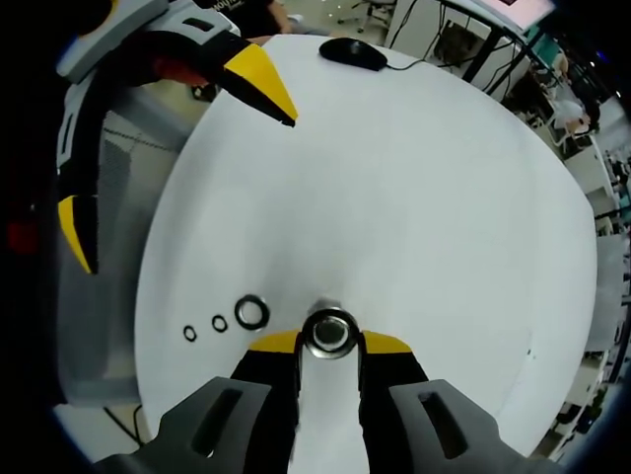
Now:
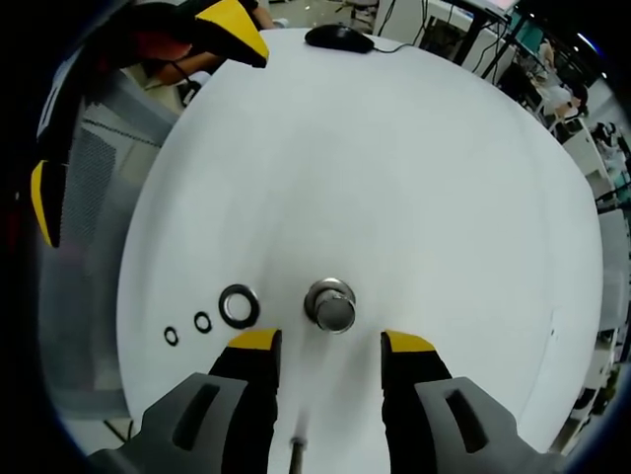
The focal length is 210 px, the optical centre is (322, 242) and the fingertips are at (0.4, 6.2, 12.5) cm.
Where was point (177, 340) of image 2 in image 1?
[195, 337]
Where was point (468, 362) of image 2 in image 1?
[446, 367]
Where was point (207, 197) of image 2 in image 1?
[224, 214]
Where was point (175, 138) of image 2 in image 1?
[191, 152]
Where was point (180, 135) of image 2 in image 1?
[197, 150]
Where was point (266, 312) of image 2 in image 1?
[275, 318]
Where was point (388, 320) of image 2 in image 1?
[371, 322]
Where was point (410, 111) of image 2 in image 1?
[414, 135]
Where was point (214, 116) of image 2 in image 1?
[229, 133]
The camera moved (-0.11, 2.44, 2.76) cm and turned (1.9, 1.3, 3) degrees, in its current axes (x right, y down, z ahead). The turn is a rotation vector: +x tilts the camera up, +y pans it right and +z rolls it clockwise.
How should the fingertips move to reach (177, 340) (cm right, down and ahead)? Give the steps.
Same point in image 1: (195, 337)
Lens distortion: too large to triangulate
Depth ~ 14.0 cm
Right of the camera ~ -13.1 cm
Down from the camera ~ 8.9 cm
From the fingertips = (right, down, depth) - fingertips = (-13.1, 8.9, 14.0) - (0.4, 6.2, 12.5) = (-13.5, 2.7, 1.5) cm
Would closing now pinch that exact spot? no
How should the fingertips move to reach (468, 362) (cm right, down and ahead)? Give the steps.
Same point in image 1: (446, 367)
Lens distortion: too large to triangulate
Depth ~ 14.0 cm
Right of the camera ~ 14.0 cm
Down from the camera ~ 11.6 cm
From the fingertips = (right, down, depth) - fingertips = (14.0, 11.6, 14.0) - (0.4, 6.2, 12.5) = (13.6, 5.4, 1.5) cm
Would closing now pinch that exact spot? no
